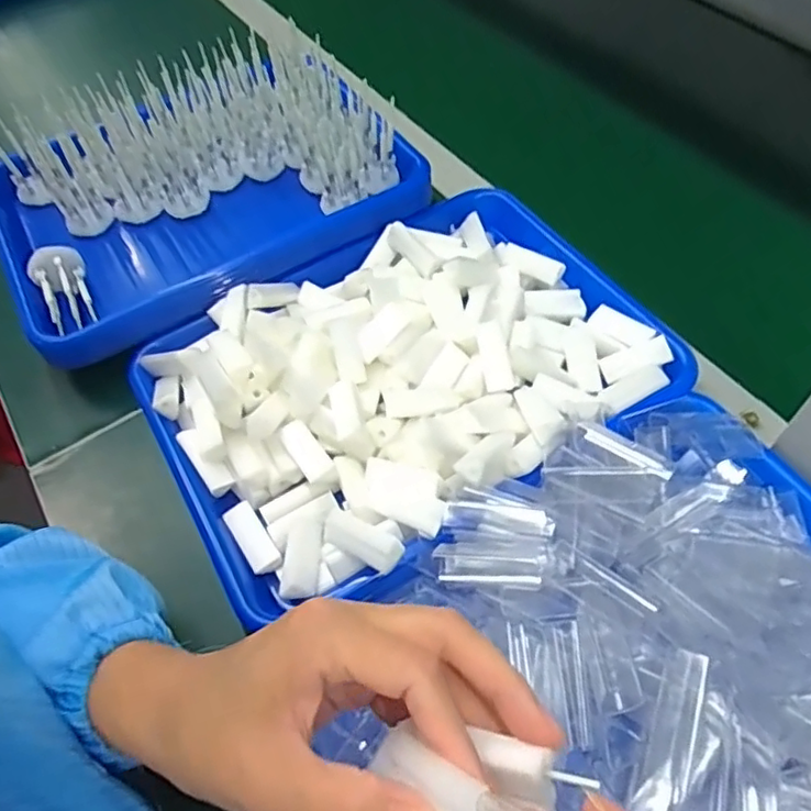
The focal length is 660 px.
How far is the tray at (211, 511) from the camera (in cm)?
45.6
